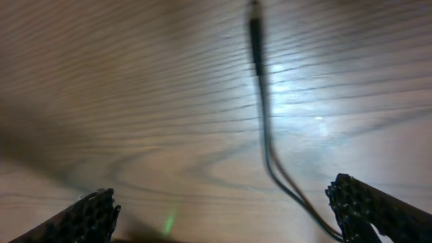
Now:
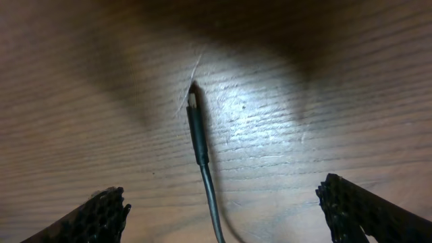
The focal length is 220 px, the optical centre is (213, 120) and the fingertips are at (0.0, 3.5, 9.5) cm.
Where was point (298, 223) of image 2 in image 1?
[340, 156]
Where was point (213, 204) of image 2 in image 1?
[263, 131]
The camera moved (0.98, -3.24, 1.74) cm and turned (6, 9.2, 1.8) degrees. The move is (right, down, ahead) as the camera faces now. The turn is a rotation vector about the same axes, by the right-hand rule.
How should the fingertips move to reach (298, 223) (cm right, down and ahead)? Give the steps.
Same point in image 1: (340, 156)
Lens distortion: small
Without the rotation = (340, 156) rotated by (-6, -9.2, -1.8) degrees = (300, 173)
Shift in y = 173 - 223 = -50 px
Pixels from centre = 173 - 120 = 53 px
Depth = (focal length · move down - pixels from centre · move ahead) / shift = (220 · (-3.24) - 53 · 1.74) / (-50) = (-712.8 - 92.22) / (-50) = -805.02 / (-50) = 16.1 cm
Right of the camera = (x - centre x) · depth / focal length = (298 - 213) · 16.1 / 220 = 6.2 cm
Down from the camera = (y - centre y) · depth / focal length = (223 - 120) · 16.1 / 220 = 7.5 cm
From the fingertips = (right, down, depth) - fingertips = (6.2, 7.5, 16.1) - (0.0, 3.5, 9.5) = (6.2, 4.0, 6.6) cm
Between the fingers? no
